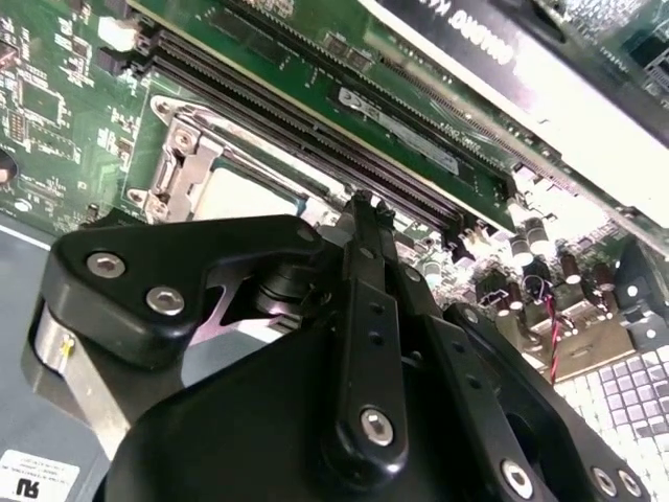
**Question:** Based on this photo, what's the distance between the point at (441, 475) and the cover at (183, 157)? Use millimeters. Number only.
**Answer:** 153

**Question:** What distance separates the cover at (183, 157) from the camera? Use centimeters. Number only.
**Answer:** 17.4

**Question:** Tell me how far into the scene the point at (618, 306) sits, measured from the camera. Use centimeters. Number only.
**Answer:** 18.3

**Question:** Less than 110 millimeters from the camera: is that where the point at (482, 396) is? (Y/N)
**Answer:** Y

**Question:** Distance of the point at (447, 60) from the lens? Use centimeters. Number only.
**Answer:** 6.6

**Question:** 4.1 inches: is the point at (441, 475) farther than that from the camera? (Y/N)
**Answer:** N

